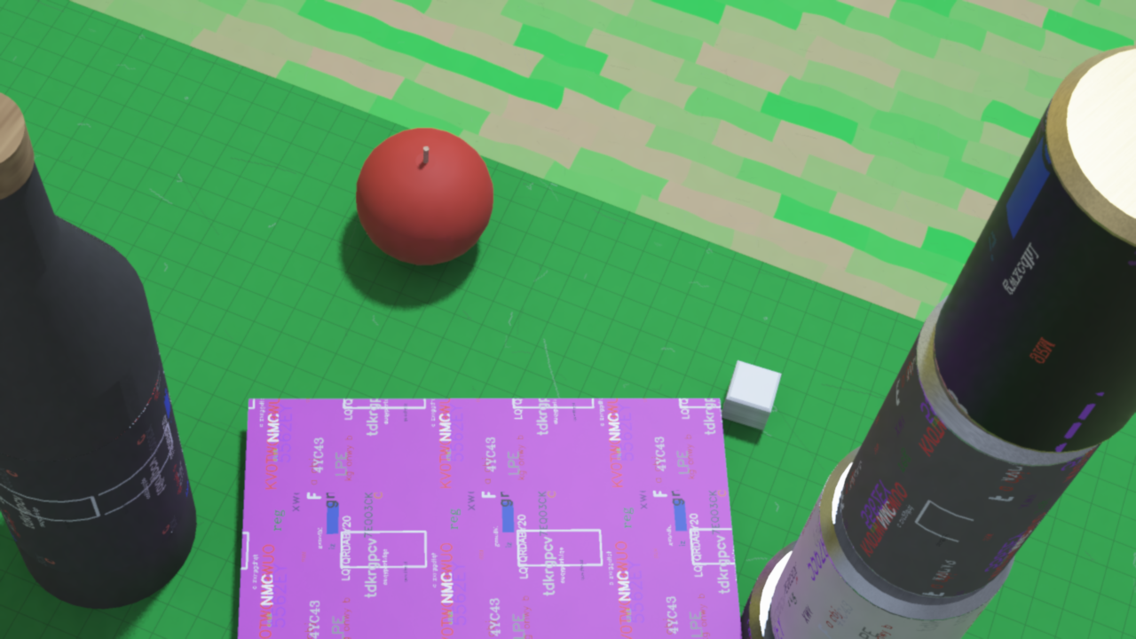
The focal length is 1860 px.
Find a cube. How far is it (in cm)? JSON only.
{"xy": [751, 395], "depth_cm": 84.3}
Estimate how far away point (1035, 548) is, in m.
0.841
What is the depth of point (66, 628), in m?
0.786
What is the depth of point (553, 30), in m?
1.922
